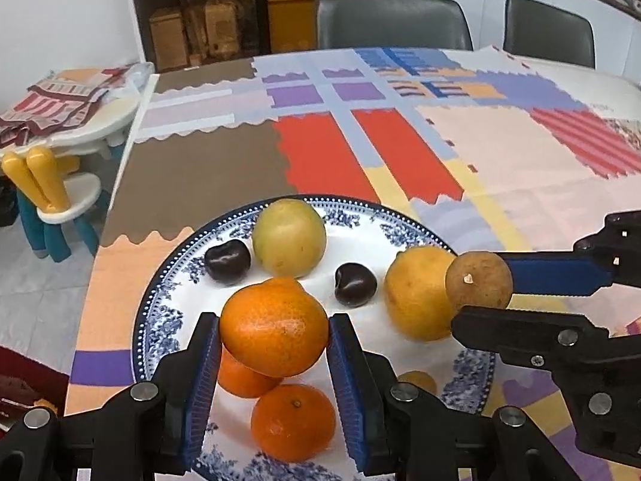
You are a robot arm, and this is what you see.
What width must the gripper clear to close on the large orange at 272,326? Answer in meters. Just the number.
0.032

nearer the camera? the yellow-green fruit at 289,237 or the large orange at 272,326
large orange

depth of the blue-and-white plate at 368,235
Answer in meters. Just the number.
0.265

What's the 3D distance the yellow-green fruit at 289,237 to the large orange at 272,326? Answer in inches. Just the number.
4.9

